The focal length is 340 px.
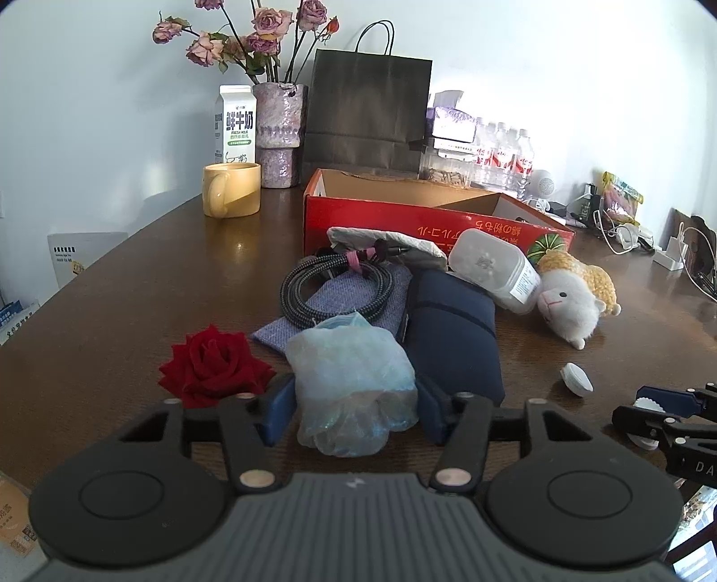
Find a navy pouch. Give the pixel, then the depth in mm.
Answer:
[453,331], 200 mm

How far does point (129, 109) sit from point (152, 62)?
0.15 meters

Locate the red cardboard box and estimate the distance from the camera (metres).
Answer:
(381, 220), 0.333 metres

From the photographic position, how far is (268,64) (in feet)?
1.82

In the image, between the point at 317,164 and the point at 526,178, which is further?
the point at 526,178

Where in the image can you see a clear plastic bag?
[354,376]

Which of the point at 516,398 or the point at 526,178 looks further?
the point at 526,178

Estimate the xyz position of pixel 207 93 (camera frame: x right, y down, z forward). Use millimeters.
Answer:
(-377, -522, 673)

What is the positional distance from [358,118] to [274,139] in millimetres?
184

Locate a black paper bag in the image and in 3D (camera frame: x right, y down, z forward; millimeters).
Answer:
(368,112), at (25, -397, 635)

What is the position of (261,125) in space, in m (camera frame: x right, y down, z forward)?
(-0.200, -0.366, 0.619)

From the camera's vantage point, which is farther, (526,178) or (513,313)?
(526,178)

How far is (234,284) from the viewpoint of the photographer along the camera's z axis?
0.979 feet

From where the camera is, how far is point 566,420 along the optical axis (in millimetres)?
77

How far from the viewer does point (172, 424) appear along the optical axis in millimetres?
76

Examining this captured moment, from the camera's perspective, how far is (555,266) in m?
0.29

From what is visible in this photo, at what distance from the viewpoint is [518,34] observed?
23.48 inches

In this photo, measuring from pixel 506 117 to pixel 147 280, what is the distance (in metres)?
0.87

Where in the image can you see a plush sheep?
[574,296]

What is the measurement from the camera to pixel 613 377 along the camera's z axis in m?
0.22

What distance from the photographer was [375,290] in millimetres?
260

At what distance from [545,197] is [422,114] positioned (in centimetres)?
41.0

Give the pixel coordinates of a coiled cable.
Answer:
(332, 287)
